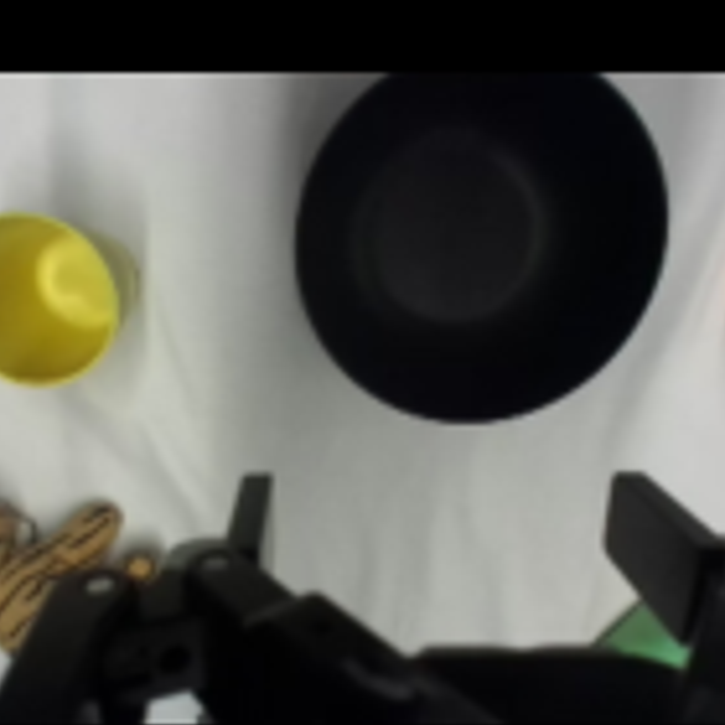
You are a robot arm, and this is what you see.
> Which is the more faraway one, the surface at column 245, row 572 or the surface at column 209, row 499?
the surface at column 209, row 499
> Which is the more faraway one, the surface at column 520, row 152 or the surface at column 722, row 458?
the surface at column 722, row 458
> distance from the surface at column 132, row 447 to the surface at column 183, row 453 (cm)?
about 3.1 centimetres
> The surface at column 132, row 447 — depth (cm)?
about 37.1 centimetres
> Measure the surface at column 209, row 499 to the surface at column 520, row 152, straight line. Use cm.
about 26.8 centimetres
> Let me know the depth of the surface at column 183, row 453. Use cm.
about 37.4 centimetres
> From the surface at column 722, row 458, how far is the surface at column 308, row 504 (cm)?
about 26.0 centimetres
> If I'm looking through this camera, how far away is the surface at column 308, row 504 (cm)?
about 38.7 centimetres
